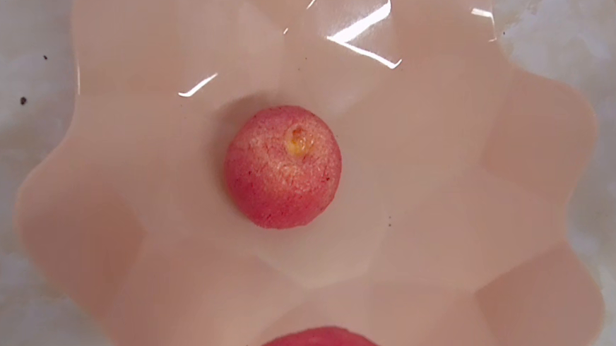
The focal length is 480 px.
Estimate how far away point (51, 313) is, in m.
0.224
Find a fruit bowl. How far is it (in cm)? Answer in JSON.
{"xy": [434, 259], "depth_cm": 25.3}
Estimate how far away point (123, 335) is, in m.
0.182
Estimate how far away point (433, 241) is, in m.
0.257
